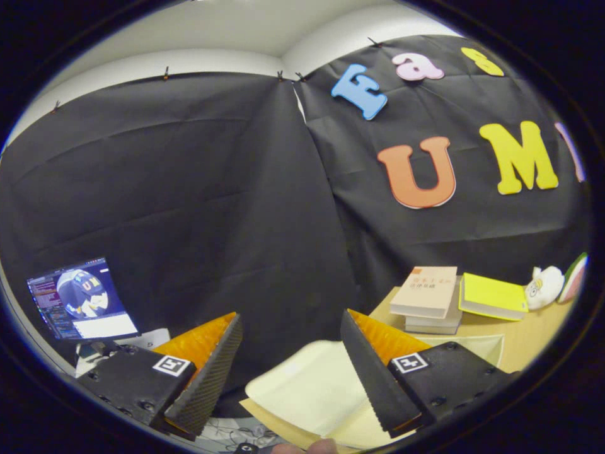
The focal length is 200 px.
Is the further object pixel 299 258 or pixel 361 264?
pixel 361 264

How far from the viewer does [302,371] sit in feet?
1.45

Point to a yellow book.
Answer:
(492, 296)

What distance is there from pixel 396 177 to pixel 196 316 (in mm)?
1045

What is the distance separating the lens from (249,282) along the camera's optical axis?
74.6cm

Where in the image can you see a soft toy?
(544, 287)

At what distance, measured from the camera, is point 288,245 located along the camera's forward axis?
2.758 ft

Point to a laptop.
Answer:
(80, 299)

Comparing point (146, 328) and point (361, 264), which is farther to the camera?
point (361, 264)

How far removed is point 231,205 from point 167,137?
448 millimetres

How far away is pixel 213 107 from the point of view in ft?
2.38

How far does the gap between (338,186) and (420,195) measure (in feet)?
1.37

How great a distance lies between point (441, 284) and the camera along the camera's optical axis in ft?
1.56

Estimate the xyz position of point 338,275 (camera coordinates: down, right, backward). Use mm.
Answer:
(269, 174, -948)

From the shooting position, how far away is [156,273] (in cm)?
58.3

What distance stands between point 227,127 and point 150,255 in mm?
693

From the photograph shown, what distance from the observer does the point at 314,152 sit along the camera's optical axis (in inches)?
38.01

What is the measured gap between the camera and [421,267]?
619 millimetres

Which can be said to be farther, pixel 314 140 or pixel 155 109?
pixel 314 140

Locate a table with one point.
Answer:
(525, 337)

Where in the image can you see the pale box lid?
(311, 391)

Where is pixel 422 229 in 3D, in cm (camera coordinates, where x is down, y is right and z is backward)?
(0.7, 50.7, -74.8)
